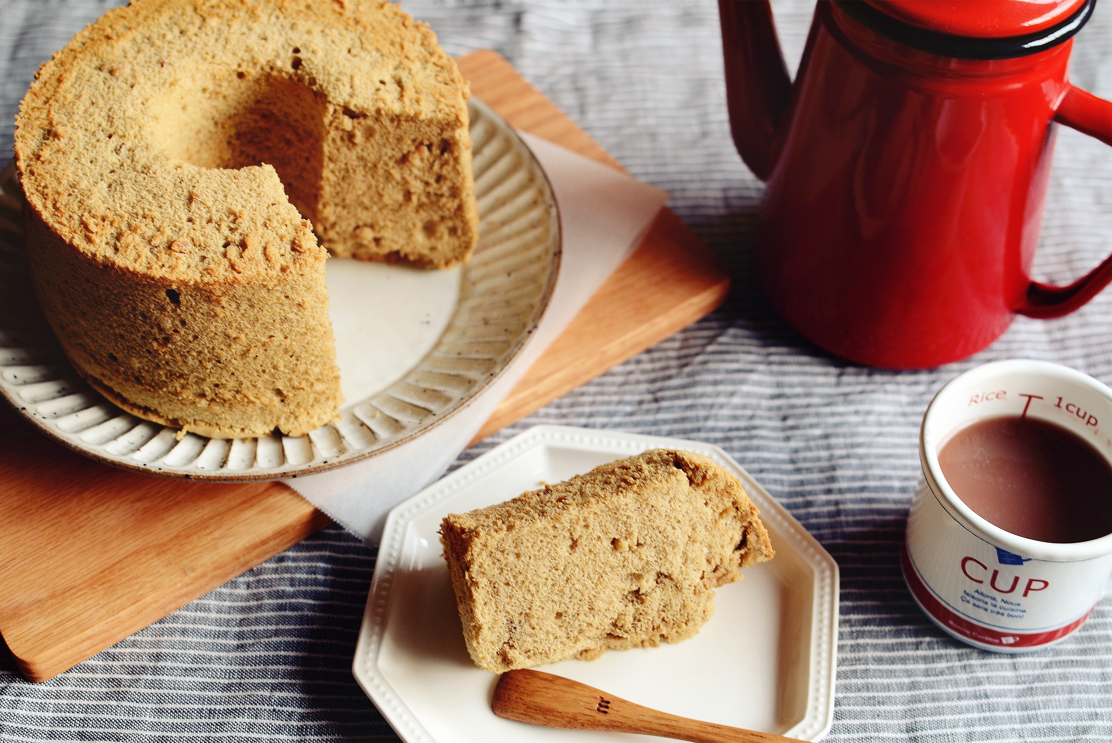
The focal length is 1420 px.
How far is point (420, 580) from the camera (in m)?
0.472
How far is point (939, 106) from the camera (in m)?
0.457
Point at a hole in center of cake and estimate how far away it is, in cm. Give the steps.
Pixel: (247, 129)
Endpoints: (154, 102), (322, 151)
Size in the image = sqrt((322 - 154)**2 + (151 - 102)**2) = 175 px
Physical size ~ 6.5 cm
Depth = focal length * physical size / size in the image = 1420 * 6.5 / 175 = 52.7 cm
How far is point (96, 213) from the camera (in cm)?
45.6
